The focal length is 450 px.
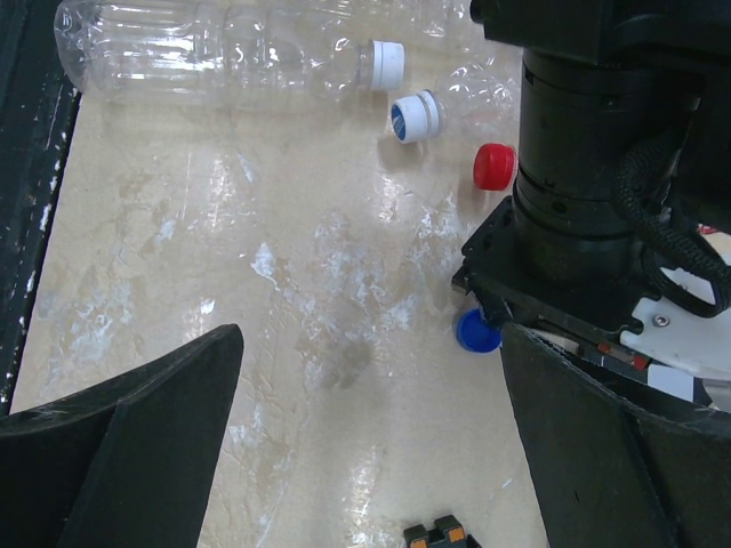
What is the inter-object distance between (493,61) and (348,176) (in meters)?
0.13

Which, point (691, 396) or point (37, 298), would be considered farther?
point (691, 396)

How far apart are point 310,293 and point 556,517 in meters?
0.23

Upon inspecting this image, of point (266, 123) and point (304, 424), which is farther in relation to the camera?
point (266, 123)

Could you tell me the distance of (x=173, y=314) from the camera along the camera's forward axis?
0.30 meters

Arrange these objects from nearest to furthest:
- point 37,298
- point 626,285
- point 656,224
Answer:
point 656,224 < point 626,285 < point 37,298

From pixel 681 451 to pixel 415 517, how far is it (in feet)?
0.89

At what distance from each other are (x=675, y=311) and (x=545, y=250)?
5.9 centimetres

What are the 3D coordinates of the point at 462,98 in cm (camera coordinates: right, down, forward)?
(5.9, -12.3, 30.1)

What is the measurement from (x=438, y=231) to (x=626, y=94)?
0.672 ft

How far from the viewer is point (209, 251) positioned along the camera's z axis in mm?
305

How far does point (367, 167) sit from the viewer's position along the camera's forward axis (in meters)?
0.33

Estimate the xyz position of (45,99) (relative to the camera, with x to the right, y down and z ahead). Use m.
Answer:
(-0.225, -0.124, 0.303)

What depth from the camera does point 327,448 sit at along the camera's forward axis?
29.6 cm

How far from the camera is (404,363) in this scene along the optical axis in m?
0.31

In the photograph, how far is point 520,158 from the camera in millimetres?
177

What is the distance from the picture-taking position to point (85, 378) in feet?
0.93

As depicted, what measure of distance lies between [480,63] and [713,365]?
0.779 ft

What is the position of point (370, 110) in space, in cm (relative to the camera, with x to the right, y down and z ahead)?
(-0.3, -12.9, 33.8)

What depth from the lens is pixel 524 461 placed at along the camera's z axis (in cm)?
31.2

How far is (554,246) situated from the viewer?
0.613ft

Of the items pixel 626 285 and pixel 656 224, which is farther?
pixel 626 285

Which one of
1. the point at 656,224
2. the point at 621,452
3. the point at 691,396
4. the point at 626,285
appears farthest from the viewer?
the point at 691,396
